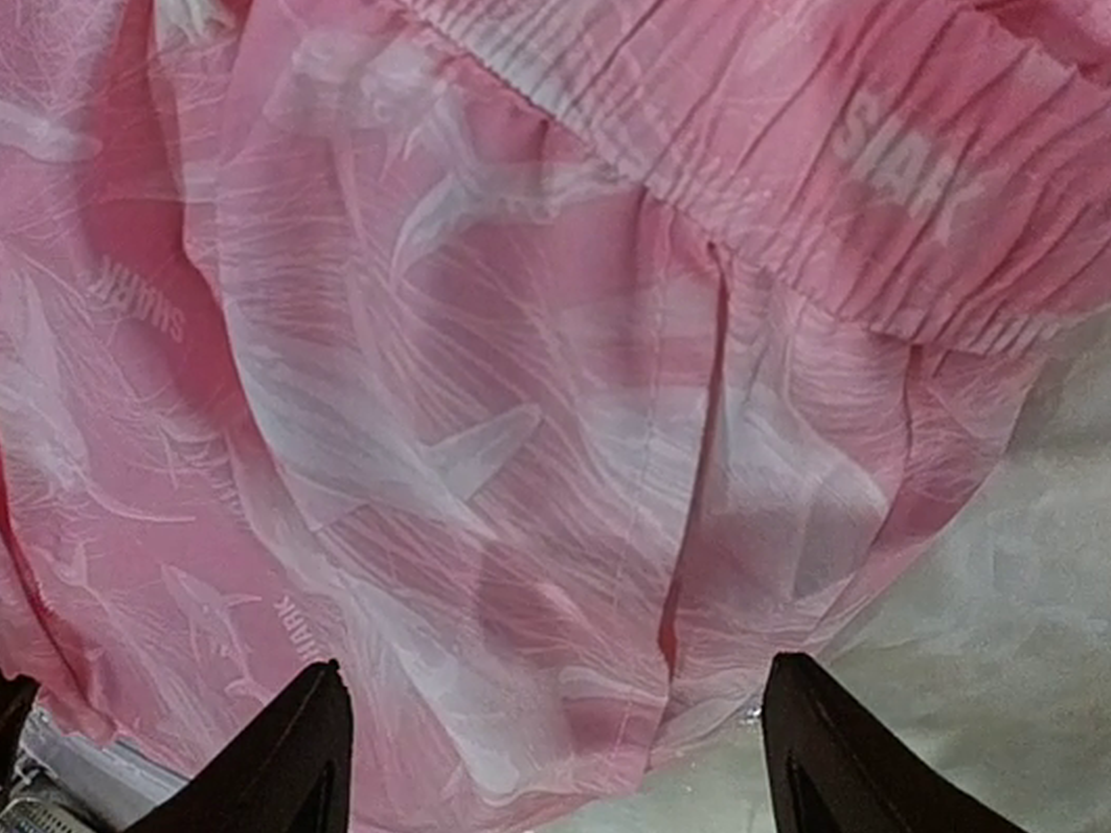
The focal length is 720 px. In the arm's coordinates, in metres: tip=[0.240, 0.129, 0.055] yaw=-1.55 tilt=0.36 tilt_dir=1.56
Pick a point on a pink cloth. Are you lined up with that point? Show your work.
Pink cloth: pixel (511, 312)
Spot straight below the gripper: (642, 506)
Offset right in the picture ~ -0.018 m
Offset up in the picture ~ 0.045 m
Picture right, in the arm's axes = (cos(yaw), sin(yaw)) = (cos(-1.55), sin(-1.55)) = (0.021, -1.000)
Picture up, in the arm's axes = (-sin(yaw), cos(yaw)) = (1.000, 0.021)
Move = offset right * picture right + offset up * picture up = -0.018 * (0.021, -1.000) + 0.045 * (1.000, 0.021) = (0.045, 0.019) m
Target = tip + move = (0.240, 0.129) + (0.045, 0.019) = (0.285, 0.148) m
Length of the move = sqrt(0.045**2 + 0.019**2) = 0.049 m
Lined up (within 0.02 m)? 0.049 >= 0.02, so no
